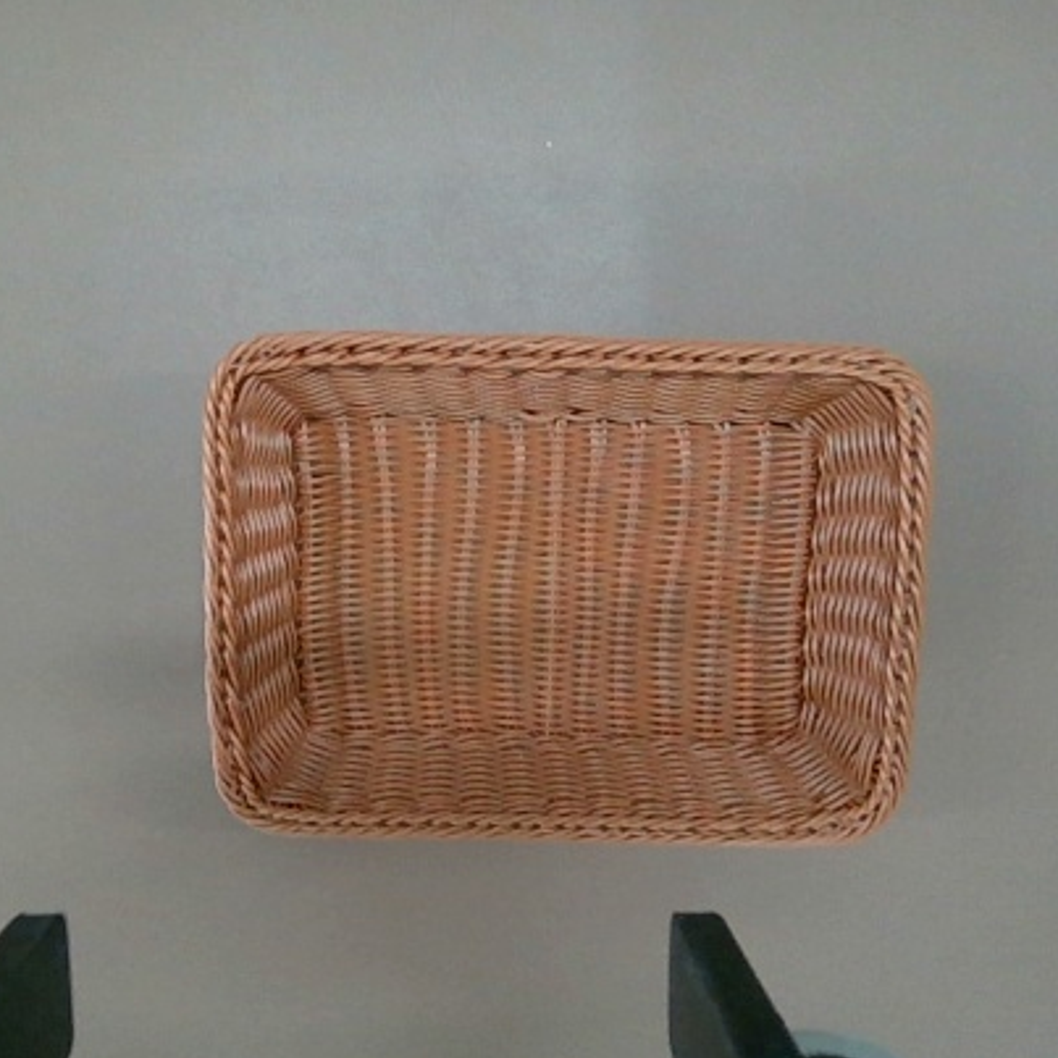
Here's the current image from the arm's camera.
width of the brown basket seen at column 542, row 586	236 mm
est. length of the brown basket seen at column 542, row 586	337 mm
